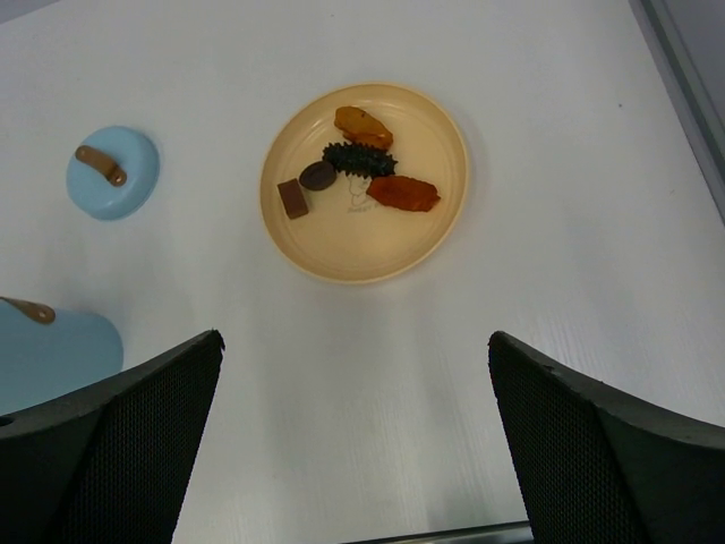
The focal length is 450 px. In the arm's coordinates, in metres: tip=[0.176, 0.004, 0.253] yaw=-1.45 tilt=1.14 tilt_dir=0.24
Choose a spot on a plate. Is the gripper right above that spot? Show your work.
Plate: pixel (351, 238)
Where the gripper would land: (424, 370)
Offset right in the image ~ -0.065 m
Offset up in the image ~ 0.124 m
Image right, in the arm's axes = (cos(yaw), sin(yaw)) = (cos(-1.45), sin(-1.45)) = (0.121, -0.993)
Image up, in the arm's axes = (-sin(yaw), cos(yaw)) = (0.993, 0.121)
Move = offset right * image right + offset up * image up = -0.065 * (0.121, -0.993) + 0.124 * (0.993, 0.121) = (0.115, 0.080) m
Goal = tip + move = (0.176, 0.004) + (0.115, 0.080) = (0.291, 0.084) m
Distance to move = sqrt(0.115**2 + 0.080**2) = 0.140 m
Lined up (within 0.02 m)? 0.140 >= 0.02, so no
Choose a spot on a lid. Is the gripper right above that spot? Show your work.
Lid: pixel (111, 175)
Where the gripper would land: (424, 370)
Offset right in the image ~ -0.325 m
Offset up in the image ~ 0.207 m
Image right, in the arm's axes = (cos(yaw), sin(yaw)) = (cos(-1.45), sin(-1.45)) = (0.121, -0.993)
Image up, in the arm's axes = (-sin(yaw), cos(yaw)) = (0.993, 0.121)
Move = offset right * image right + offset up * image up = -0.325 * (0.121, -0.993) + 0.207 * (0.993, 0.121) = (0.166, 0.348) m
Goal = tip + move = (0.176, 0.004) + (0.166, 0.348) = (0.342, 0.352) m
Distance to move = sqrt(0.166**2 + 0.348**2) = 0.386 m
Lined up (within 0.02 m)? 0.386 >= 0.02, so no
